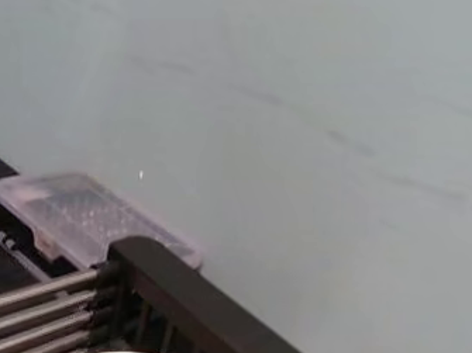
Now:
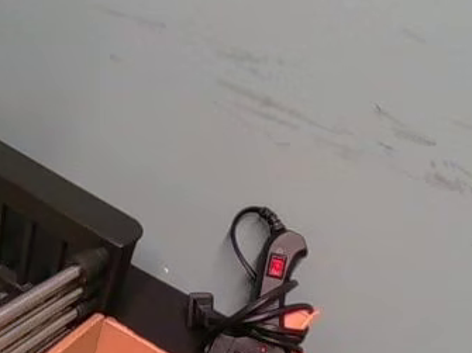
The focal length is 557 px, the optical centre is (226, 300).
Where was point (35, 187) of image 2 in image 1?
out of view
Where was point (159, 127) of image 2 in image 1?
[435, 306]
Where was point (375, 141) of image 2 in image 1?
out of view
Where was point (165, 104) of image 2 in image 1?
[447, 283]
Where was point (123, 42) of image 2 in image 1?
[402, 210]
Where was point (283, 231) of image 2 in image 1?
out of view
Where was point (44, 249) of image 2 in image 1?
out of view
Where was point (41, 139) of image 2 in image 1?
[286, 294]
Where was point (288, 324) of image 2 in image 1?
out of view
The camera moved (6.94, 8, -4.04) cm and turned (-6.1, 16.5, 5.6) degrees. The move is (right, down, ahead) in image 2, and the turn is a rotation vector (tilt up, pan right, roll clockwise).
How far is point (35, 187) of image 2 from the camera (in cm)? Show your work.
Same point in image 1: out of view, so can't triangulate
Depth by eye: about 31.4 cm
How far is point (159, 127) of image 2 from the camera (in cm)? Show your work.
Same point in image 1: (435, 306)
Lens distortion: small
Without the rotation = (435, 306) rotated by (6.1, -16.5, -5.6) degrees = (263, 236)
Parallax in y = 236 - 127 = 109 px
Pixels from centre = 236 - 300 = -64 px
Depth = (focal length * move down - pixels from centre * move ahead) / parallax = (557 * 8 - (-64) * (-4.04)) / 109 = (4456 - 258.56) / 109 = 4197.44 / 109 = 38.5 cm
